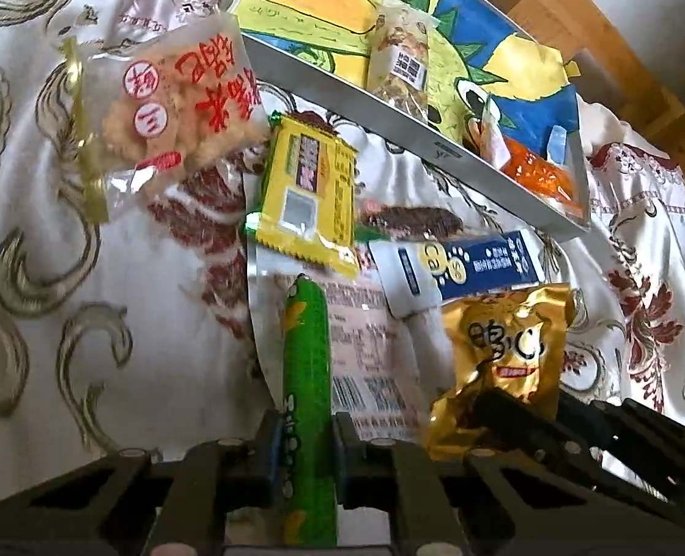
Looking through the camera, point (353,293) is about 233 mm away.
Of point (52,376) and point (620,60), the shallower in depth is point (52,376).
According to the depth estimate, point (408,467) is 88 mm from the camera.
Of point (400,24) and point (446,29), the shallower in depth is point (400,24).
